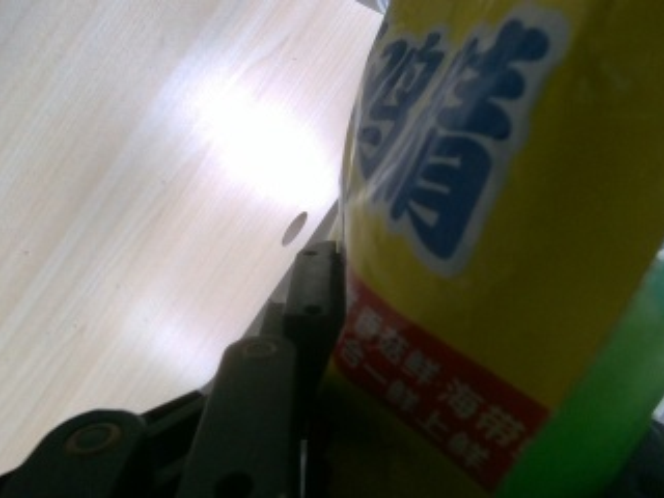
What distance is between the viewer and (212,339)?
0.435 meters

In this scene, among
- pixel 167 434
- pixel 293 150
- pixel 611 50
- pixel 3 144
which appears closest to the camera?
pixel 611 50

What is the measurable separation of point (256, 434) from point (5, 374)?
23.6cm

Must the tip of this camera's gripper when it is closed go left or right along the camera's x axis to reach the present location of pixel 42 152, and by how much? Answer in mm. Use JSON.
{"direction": "left", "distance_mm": 123}

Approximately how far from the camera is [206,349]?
0.439m

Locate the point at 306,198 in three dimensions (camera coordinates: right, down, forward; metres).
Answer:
(-0.024, -0.047, 0.420)

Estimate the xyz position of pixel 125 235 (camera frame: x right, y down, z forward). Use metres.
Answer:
(-0.111, -0.007, 0.244)

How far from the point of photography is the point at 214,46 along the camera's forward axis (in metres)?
0.217

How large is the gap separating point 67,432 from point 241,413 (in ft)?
0.081

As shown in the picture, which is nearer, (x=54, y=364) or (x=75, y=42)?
(x=75, y=42)

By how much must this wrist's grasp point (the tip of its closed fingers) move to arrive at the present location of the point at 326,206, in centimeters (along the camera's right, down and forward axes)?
(-1.6, -5.2, 36.8)

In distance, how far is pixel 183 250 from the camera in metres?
0.299

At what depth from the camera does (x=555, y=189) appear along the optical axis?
1.97 inches

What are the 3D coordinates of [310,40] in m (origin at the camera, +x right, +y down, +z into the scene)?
(-0.013, -0.128, 0.276)

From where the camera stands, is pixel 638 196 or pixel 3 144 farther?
pixel 3 144

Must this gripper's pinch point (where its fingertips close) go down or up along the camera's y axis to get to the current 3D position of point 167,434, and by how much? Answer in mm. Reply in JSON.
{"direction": "down", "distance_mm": 23}

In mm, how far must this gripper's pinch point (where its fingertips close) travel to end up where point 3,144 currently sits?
146

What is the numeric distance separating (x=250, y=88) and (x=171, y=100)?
56 mm

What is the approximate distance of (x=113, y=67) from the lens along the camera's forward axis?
0.182 meters

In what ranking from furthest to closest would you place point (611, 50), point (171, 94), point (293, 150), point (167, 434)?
point (293, 150) > point (171, 94) > point (167, 434) > point (611, 50)

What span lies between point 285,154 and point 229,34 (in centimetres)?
12.3

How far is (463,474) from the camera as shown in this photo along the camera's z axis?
0.060m

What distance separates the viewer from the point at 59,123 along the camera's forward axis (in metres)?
0.176

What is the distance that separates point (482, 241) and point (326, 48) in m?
0.276

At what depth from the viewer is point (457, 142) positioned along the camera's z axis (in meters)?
0.056

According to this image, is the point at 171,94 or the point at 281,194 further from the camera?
the point at 281,194

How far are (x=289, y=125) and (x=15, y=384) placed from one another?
0.736ft
